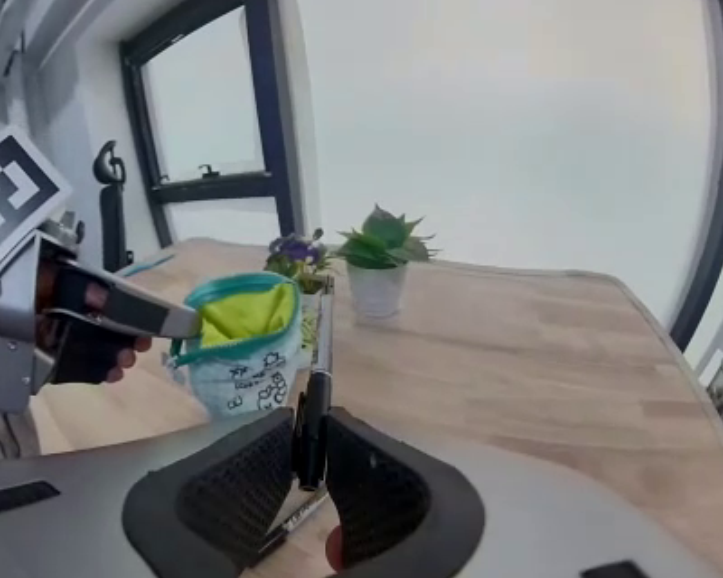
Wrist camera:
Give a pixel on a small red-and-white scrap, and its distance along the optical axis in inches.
I can't spot any small red-and-white scrap.

